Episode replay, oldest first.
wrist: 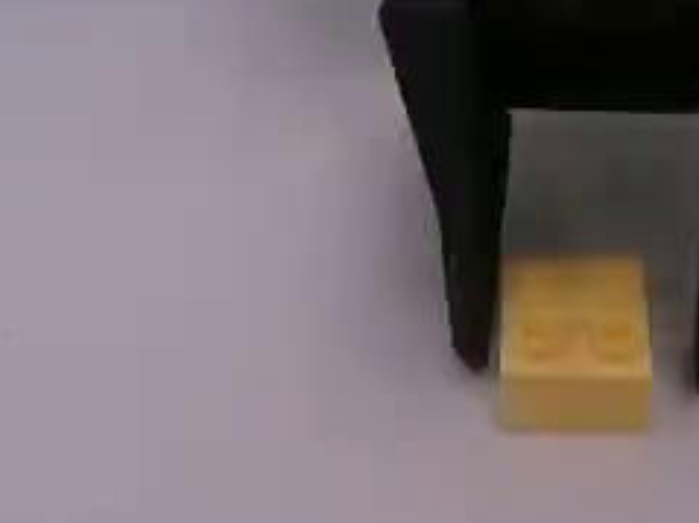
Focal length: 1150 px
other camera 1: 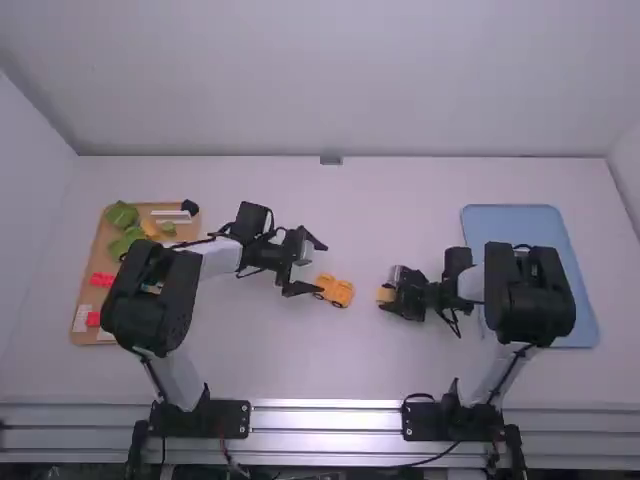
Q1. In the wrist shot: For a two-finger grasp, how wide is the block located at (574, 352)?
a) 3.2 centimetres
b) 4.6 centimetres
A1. a

